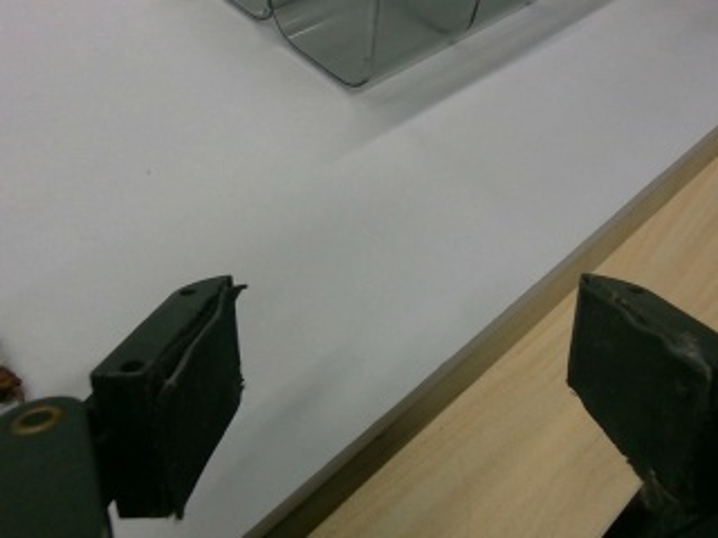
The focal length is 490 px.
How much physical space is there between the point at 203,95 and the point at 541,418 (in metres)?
0.165

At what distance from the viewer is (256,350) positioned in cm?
12.9

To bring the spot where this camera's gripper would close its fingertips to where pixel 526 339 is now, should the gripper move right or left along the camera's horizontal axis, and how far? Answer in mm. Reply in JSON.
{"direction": "right", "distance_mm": 42}

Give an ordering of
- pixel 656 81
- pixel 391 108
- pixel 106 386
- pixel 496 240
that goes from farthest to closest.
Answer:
1. pixel 656 81
2. pixel 391 108
3. pixel 496 240
4. pixel 106 386

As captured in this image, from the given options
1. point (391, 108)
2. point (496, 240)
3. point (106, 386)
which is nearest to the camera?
point (106, 386)

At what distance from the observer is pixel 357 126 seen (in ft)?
0.590

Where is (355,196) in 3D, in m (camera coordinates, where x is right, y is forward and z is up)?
(-0.001, 0.161, 0.024)

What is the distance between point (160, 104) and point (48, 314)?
9.0 cm

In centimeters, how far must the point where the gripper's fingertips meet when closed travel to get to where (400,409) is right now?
3.3

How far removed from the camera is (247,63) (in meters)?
0.198

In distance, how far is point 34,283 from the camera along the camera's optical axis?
0.136 meters

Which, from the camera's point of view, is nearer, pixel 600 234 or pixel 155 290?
pixel 155 290

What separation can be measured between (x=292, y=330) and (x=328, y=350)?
0.011 metres

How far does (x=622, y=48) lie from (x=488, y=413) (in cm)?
18.8

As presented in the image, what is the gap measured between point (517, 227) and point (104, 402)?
13.2 centimetres

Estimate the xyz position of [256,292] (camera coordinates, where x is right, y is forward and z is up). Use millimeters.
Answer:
(-29, 139, -7)

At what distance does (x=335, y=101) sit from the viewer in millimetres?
187

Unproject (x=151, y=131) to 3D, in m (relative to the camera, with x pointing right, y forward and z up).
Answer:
(-0.074, 0.174, 0.049)

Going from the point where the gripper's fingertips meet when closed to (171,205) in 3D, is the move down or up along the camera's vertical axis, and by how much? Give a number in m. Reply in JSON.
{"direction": "up", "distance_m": 0.027}

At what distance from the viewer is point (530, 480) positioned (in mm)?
134

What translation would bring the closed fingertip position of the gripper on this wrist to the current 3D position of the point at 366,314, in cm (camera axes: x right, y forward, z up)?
(-1.0, 2.4, -0.6)

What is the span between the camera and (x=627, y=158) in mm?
181

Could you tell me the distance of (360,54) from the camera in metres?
0.200

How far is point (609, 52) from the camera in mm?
220

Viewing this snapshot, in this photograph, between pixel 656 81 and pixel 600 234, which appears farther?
pixel 656 81

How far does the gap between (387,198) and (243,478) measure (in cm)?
9.4

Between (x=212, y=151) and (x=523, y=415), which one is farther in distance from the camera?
(x=212, y=151)
